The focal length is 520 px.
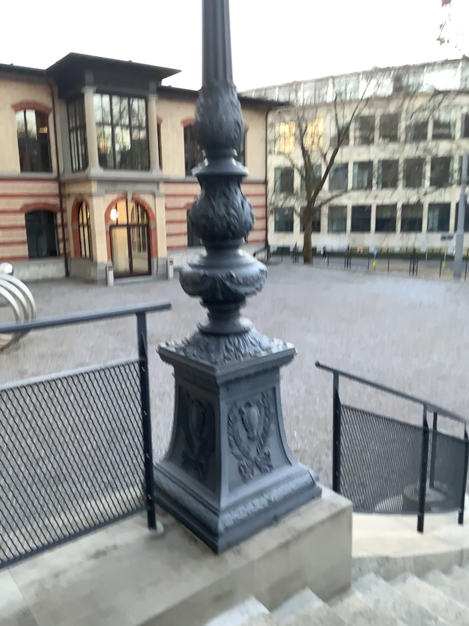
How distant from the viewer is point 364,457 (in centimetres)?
312

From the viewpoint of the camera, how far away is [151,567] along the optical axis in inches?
80.9

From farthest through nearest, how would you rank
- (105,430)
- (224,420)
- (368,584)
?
1. (368,584)
2. (224,420)
3. (105,430)

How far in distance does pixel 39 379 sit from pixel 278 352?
39.2 inches

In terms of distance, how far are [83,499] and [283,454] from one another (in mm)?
930

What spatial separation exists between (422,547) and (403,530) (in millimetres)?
158

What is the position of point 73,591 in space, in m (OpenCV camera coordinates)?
(-0.60, 1.06, 1.93)

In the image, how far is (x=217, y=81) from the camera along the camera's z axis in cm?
208

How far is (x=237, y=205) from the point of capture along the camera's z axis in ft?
7.04

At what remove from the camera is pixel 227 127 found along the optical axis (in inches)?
83.0

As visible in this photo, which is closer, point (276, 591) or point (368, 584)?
point (276, 591)

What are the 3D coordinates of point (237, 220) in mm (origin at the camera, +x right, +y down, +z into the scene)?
(14, -355, 2133)

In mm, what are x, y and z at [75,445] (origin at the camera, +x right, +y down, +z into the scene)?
(-615, 541, 2016)

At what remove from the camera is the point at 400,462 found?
340 centimetres

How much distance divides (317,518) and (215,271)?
1209 mm

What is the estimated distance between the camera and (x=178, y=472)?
2389 millimetres

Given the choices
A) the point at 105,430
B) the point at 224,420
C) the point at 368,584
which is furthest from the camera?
the point at 368,584

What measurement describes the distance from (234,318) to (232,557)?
0.99m

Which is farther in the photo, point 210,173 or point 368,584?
point 368,584

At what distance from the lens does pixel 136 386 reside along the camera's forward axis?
214cm

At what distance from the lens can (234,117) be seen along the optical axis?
2.12 metres

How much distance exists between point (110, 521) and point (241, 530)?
0.59 meters
